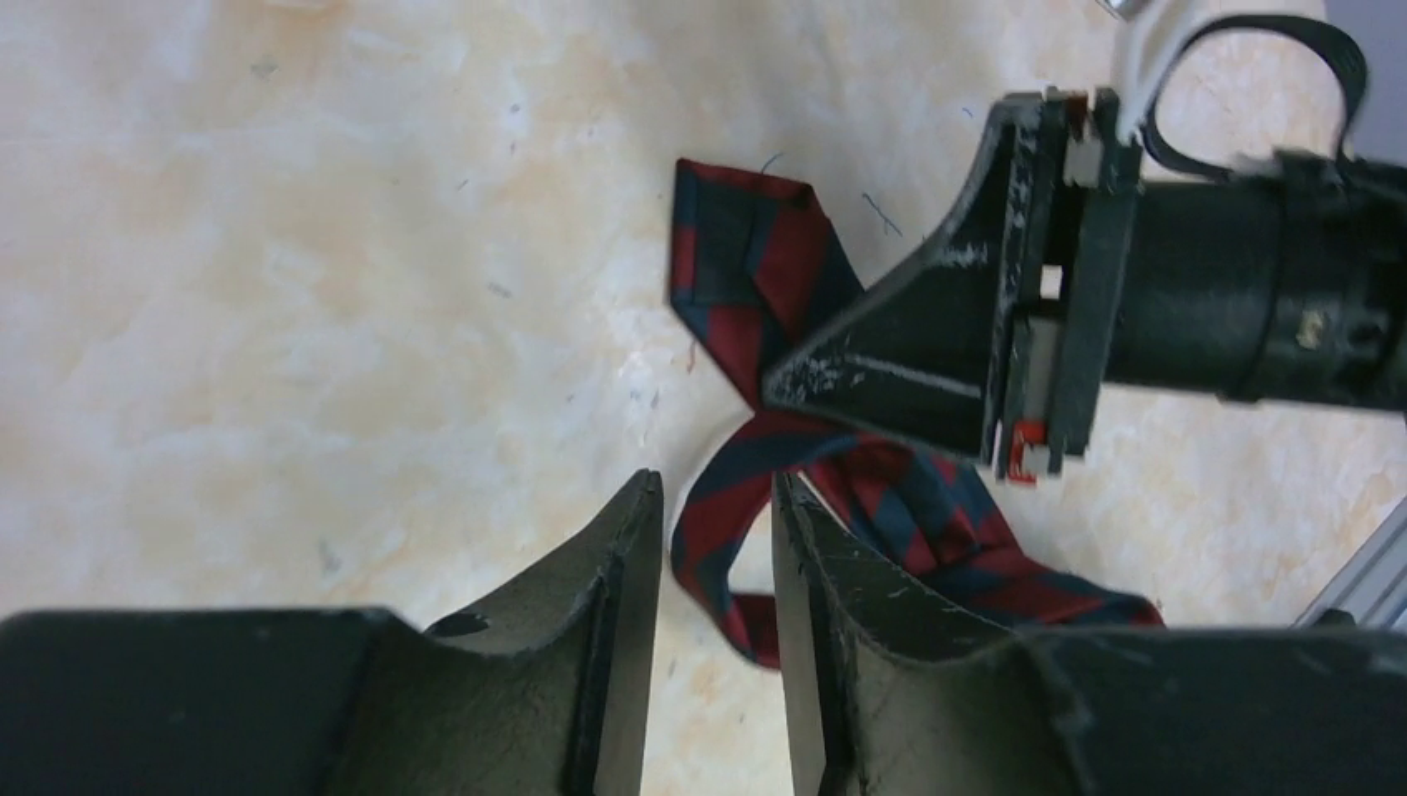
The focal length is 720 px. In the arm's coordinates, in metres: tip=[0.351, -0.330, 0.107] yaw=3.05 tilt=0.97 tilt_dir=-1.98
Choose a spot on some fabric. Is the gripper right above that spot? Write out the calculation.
Fabric: at (764, 281)
Spot straight below the gripper: (596, 465)
Error right in the image ≈ 0.057 m
Error up in the image ≈ 0.064 m
Image right, in the arm's axes = (cos(yaw), sin(yaw)) = (cos(3.05), sin(3.05)) = (-0.996, 0.091)
Image up, in the arm's axes = (-sin(yaw), cos(yaw)) = (-0.091, -0.996)
Move = error right · image right + error up · image up = 0.057 · (-0.996, 0.091) + 0.064 · (-0.091, -0.996) = (-0.063, -0.059) m
Goal = tip + move = (0.351, -0.330) + (-0.063, -0.059) = (0.288, -0.389) m
Distance to move = √((-0.063)² + (-0.059)²) = 0.086 m
Lined up (within 0.02 m)? 0.086 ≥ 0.02, so no
